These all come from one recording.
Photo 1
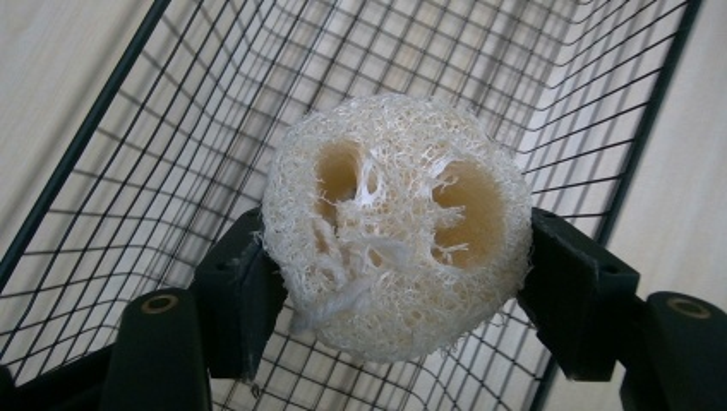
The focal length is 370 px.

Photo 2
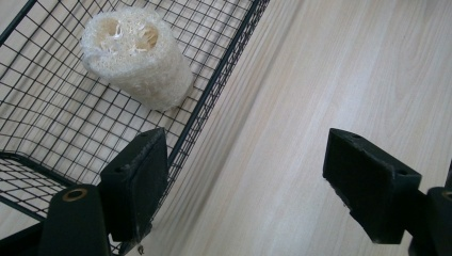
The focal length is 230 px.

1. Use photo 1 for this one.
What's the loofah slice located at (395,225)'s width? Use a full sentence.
Edge to edge, the loofah slice located at (395,225) spans 0.058 metres.
